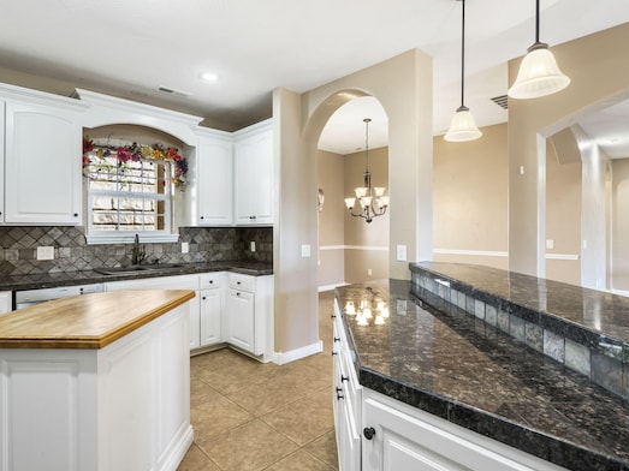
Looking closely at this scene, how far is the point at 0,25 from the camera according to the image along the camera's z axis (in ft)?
7.27

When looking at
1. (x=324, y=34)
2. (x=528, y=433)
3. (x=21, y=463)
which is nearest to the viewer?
(x=528, y=433)

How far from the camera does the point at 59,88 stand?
10.2 feet

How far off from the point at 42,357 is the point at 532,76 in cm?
244

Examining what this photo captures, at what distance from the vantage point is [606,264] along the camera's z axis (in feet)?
23.0

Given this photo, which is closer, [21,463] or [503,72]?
[21,463]

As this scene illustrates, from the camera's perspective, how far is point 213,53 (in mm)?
2644

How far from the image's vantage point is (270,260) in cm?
413

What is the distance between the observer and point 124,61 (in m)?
2.77

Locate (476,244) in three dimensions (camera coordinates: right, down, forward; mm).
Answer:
(2698, 144, 5682)

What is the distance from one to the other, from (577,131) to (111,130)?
5.91 m

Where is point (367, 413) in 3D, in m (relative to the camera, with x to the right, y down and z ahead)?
(0.16, 0.55, 1.05)

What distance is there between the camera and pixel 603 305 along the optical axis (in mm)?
1213

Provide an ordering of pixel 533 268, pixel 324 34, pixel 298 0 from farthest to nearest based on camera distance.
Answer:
pixel 533 268 → pixel 324 34 → pixel 298 0

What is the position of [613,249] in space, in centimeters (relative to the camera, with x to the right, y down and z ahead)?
(627, 28, 723)

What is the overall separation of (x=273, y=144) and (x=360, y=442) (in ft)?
9.53

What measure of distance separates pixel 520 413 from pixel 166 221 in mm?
3777

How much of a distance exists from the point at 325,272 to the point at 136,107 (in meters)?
4.65

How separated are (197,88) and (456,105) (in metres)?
3.10

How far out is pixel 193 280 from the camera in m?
3.41

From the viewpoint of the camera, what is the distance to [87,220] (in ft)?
10.7

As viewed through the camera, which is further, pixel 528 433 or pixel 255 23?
pixel 255 23

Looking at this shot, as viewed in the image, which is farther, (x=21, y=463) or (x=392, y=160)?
(x=392, y=160)
